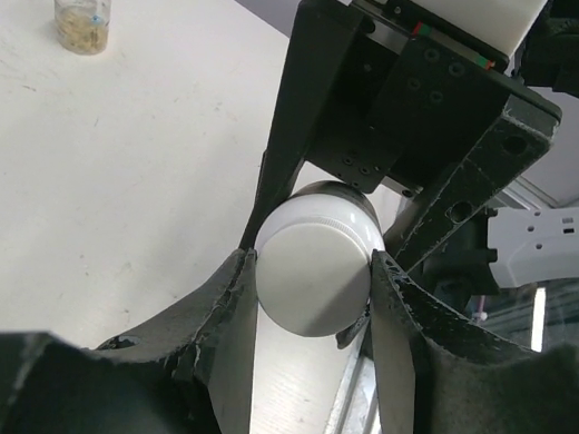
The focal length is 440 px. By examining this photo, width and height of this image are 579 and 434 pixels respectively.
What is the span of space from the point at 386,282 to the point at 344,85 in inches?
3.92

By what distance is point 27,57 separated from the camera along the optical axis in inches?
17.84

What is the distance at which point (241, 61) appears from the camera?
56.3cm

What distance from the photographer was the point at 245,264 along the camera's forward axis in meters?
0.127

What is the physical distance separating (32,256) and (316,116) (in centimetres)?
32.2

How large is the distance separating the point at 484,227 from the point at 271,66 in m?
0.349

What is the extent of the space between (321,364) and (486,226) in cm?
20.9

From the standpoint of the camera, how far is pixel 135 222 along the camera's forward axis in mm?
427

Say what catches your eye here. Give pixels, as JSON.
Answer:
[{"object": "clear vial", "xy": [82, 16]}]

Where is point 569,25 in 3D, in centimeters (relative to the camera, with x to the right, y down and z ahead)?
(12.4, -8.5, 18.2)

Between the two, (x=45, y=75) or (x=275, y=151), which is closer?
(x=275, y=151)

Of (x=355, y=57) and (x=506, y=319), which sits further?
(x=506, y=319)

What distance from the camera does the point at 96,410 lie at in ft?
0.145

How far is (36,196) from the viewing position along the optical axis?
402 millimetres

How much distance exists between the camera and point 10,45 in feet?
1.483

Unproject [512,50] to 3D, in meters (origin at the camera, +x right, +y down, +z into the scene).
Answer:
(0.079, -0.059, 0.148)

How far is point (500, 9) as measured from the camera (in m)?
0.140

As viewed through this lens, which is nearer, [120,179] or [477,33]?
[477,33]
